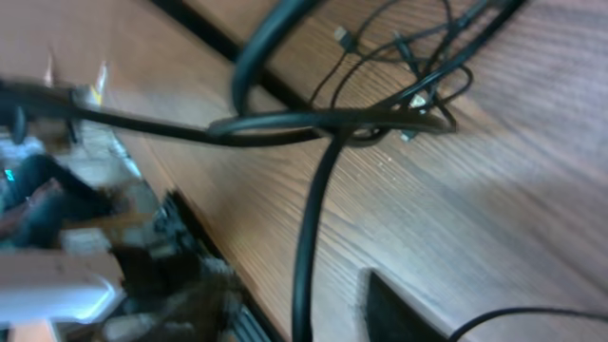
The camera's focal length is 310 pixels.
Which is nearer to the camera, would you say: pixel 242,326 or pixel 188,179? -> pixel 242,326
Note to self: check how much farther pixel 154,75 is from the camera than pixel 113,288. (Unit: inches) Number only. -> 9.5
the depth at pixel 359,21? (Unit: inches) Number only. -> 12.5
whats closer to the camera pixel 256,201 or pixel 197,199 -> pixel 256,201
